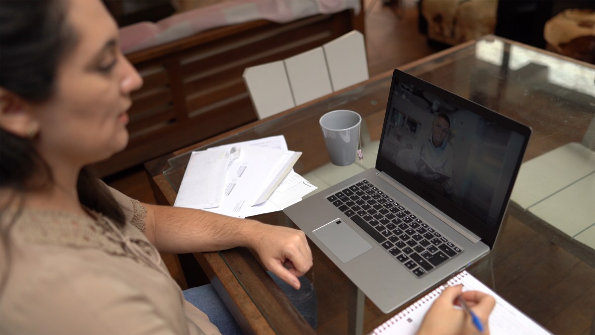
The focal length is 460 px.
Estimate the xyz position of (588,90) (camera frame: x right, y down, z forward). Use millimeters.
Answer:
(855, -226, 1349)

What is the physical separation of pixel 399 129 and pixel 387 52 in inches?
108

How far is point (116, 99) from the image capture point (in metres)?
0.62

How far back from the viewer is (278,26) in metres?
2.61

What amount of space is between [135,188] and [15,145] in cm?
189

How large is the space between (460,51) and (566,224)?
37.4 inches

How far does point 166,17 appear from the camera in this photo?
264cm

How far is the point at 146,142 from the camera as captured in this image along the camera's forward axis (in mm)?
2436

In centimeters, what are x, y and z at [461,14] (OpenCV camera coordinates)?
(110, -102, 306)

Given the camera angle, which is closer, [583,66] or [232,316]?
[232,316]

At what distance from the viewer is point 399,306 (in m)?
0.76

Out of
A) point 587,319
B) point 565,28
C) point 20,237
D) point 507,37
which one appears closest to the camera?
point 20,237

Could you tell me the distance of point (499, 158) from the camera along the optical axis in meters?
0.77

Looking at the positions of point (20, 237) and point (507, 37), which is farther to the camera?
point (507, 37)

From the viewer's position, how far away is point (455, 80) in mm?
1528

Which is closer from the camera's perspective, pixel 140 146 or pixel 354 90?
pixel 354 90

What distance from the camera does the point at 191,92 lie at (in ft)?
8.11

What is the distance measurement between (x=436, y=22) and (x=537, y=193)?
2586mm

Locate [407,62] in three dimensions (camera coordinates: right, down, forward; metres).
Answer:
(0.80, -0.77, 3.34)

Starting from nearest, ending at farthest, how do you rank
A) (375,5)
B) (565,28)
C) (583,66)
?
(583,66)
(565,28)
(375,5)

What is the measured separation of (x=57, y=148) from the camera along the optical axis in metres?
0.59

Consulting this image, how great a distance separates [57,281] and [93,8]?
13.2 inches

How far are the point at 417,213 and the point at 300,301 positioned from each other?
11.7 inches
